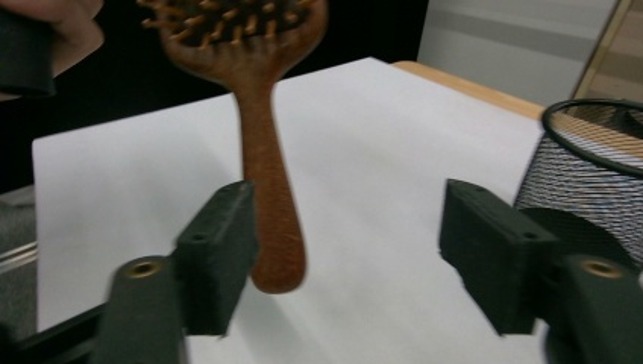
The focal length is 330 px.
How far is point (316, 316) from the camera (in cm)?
20.3
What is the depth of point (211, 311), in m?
0.069
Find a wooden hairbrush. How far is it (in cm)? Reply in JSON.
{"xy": [235, 41], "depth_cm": 15.0}
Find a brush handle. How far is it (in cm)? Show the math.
Location: (279, 269)
Edges: (262, 88), (281, 292)
Apparent size = √((281 − 262)² + (292 − 88)²) = 205 px
Physical size ≈ 9.8 cm
Depth = focal length × physical size ÷ apparent size = 330 × 9.8 ÷ 205 = 15.8 cm
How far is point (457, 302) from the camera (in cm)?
20.8
